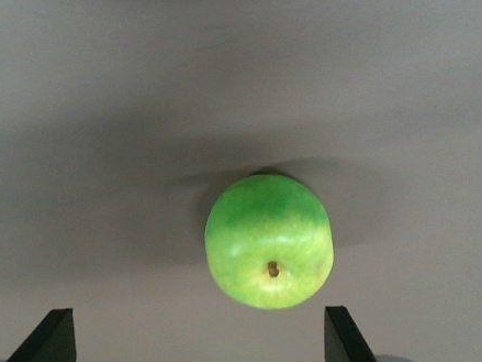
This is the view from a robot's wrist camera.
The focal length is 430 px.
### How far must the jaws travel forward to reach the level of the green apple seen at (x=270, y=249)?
8.2 cm

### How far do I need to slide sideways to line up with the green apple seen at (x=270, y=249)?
right: 3.6 cm

